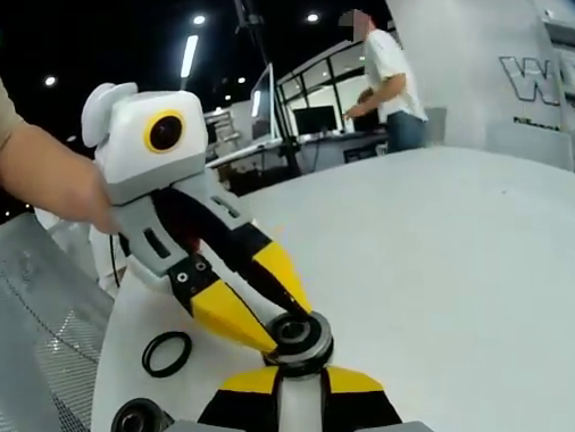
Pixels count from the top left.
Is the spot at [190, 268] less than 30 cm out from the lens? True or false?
true
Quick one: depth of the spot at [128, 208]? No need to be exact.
13 cm
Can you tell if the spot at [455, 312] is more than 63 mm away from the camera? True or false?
true
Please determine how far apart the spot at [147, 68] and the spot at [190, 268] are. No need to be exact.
360 cm
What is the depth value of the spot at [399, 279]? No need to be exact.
17 cm
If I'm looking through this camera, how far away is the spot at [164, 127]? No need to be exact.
13 cm
